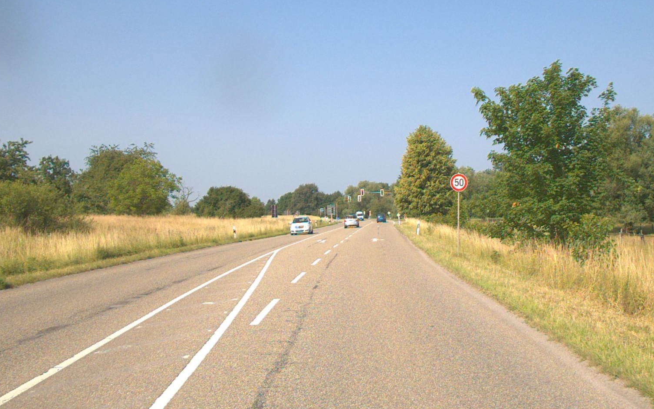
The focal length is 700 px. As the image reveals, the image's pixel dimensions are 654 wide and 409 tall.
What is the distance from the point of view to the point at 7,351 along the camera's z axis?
823 centimetres

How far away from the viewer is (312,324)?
32.6 ft

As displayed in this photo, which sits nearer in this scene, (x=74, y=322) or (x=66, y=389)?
(x=66, y=389)

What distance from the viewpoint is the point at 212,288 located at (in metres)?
15.1

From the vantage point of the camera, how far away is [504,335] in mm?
8997

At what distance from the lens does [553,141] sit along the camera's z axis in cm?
2171

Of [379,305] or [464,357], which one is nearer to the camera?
[464,357]

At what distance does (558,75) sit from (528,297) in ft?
41.5

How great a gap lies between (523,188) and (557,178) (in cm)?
113

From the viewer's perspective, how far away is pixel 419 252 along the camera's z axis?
1140 inches

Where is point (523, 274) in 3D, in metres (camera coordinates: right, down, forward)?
(5.27, 1.78, 18.51)

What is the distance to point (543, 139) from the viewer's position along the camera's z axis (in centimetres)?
2212

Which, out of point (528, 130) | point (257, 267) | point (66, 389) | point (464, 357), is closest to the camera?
point (66, 389)

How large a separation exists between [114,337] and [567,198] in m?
16.8

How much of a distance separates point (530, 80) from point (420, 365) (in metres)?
19.8

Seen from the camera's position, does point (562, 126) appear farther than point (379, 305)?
Yes

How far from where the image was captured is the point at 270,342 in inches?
337

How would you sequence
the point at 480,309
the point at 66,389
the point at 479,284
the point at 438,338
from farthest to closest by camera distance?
1. the point at 479,284
2. the point at 480,309
3. the point at 438,338
4. the point at 66,389

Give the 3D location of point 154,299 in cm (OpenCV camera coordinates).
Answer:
(-315, 167, 1302)

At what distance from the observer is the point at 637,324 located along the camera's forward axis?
1001cm

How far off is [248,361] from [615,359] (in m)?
3.81

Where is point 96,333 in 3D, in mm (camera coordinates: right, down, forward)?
(-2986, 1600, 9255)

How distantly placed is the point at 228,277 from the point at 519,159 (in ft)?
32.8
